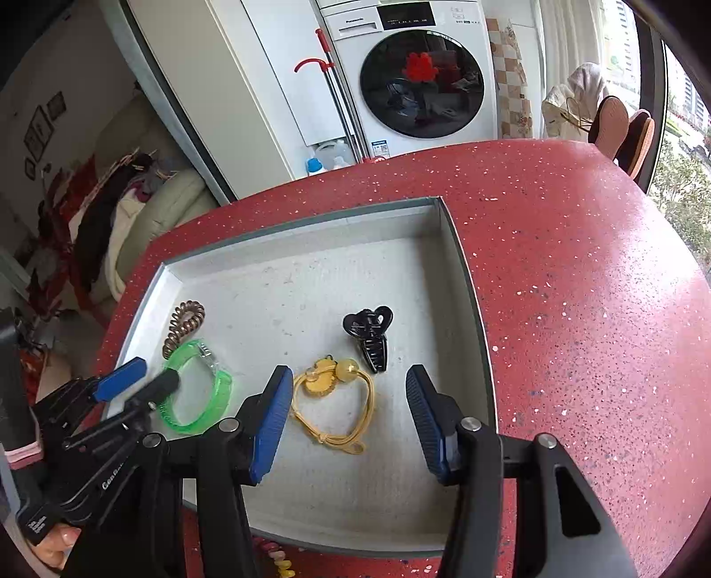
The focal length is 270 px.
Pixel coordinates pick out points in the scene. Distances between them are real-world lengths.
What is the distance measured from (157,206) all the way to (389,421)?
959 millimetres

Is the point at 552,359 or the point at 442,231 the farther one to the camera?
the point at 442,231

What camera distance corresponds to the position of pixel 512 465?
6.3 cm

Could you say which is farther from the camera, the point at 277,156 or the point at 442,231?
the point at 277,156

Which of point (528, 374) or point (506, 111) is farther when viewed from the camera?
point (506, 111)

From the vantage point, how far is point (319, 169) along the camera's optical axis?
105.1 centimetres

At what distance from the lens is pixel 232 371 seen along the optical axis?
0.184 metres

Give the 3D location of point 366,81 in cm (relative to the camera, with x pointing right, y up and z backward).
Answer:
(7.2, 84.9, -78.7)

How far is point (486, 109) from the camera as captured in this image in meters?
0.815

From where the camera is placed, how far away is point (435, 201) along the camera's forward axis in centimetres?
17.9

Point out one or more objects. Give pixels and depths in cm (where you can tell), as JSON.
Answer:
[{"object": "green translucent bracelet", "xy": [218, 400]}, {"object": "red speckled table", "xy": [577, 289], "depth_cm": 14.3}, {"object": "shallow grey tray", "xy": [462, 266], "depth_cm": 14.1}, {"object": "brown spiral hair tie", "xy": [183, 327]}, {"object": "yellow hair tie", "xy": [337, 400]}]

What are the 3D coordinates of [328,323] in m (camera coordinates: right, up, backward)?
(-0.013, -0.013, -0.185)

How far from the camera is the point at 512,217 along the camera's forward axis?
0.196 meters

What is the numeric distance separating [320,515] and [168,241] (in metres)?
0.440

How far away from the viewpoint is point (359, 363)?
0.161 metres

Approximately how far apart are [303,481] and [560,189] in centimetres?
33.2

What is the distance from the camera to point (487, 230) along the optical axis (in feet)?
0.644
